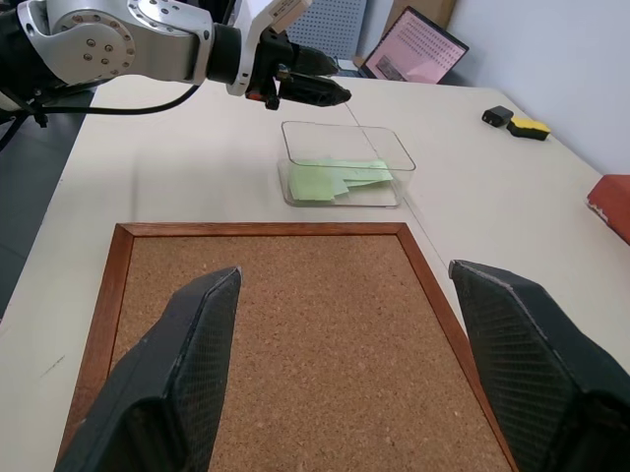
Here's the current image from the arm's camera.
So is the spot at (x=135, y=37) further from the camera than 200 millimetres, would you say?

Yes

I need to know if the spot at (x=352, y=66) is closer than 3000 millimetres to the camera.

Yes

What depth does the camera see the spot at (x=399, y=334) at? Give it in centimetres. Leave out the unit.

31.8

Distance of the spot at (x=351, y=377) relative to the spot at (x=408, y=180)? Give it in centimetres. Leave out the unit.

25.9

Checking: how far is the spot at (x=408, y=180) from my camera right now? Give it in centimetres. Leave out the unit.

45.7

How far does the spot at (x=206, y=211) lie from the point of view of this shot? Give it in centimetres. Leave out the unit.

41.0

